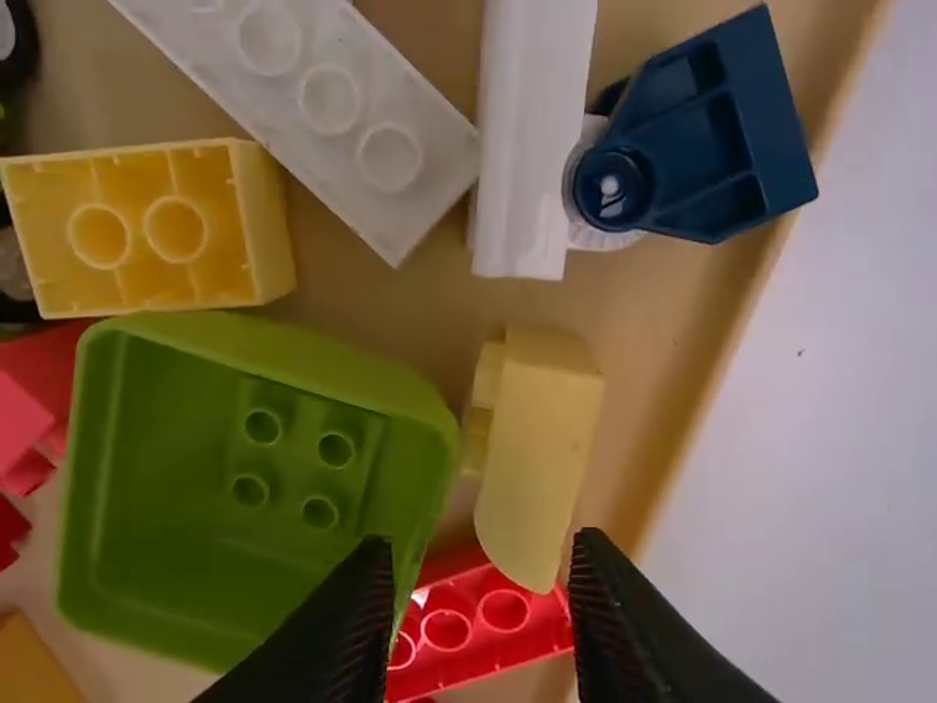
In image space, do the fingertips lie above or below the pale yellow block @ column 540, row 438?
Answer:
below
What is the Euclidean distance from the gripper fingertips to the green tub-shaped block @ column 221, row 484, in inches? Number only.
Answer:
2.7
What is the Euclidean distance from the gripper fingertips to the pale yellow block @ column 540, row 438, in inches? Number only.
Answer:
1.0
